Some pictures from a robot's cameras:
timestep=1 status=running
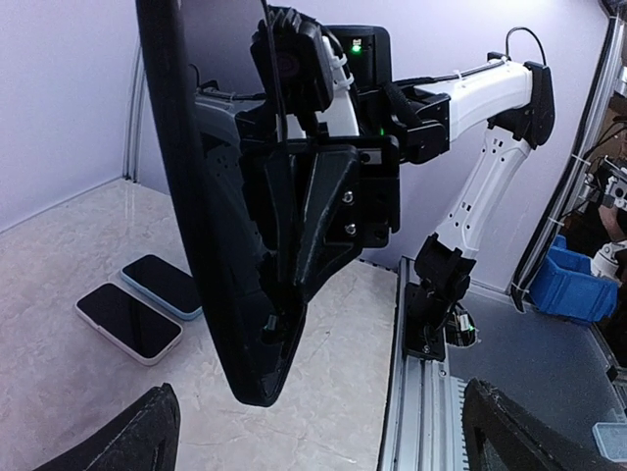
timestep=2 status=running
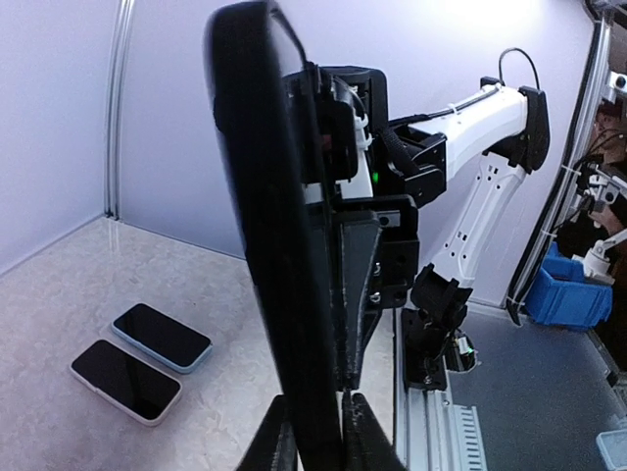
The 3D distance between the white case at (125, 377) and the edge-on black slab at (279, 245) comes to 0.433 m.
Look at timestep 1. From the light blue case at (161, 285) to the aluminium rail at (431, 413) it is 0.415 m.
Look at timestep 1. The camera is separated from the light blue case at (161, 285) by 0.473 m.
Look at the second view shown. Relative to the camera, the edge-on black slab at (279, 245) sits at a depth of 0.049 m.
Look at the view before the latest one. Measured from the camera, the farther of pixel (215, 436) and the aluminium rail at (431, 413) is the aluminium rail at (431, 413).
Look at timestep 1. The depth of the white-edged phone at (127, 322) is 0.390 m.
